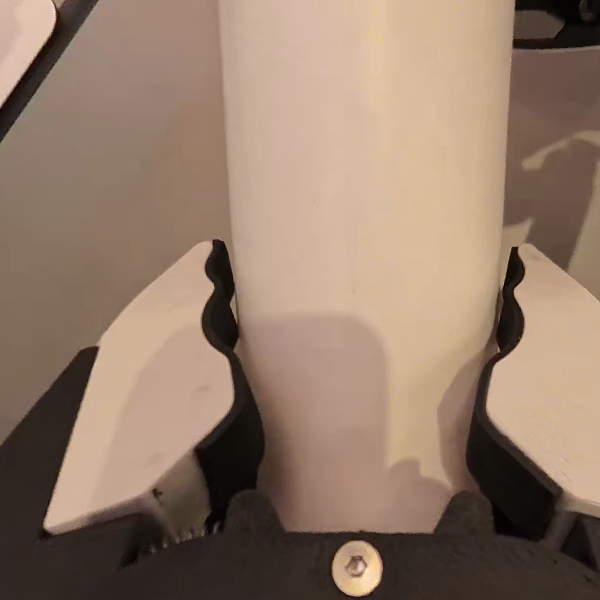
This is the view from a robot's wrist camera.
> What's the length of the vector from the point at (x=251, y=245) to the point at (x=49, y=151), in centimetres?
approximately 29 centimetres
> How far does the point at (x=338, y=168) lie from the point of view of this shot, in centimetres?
approximately 8 centimetres
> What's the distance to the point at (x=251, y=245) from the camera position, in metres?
approximately 0.10 metres
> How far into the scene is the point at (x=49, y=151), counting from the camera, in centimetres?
approximately 32 centimetres
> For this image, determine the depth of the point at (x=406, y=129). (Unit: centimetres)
approximately 8 centimetres
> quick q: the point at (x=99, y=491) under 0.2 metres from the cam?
yes
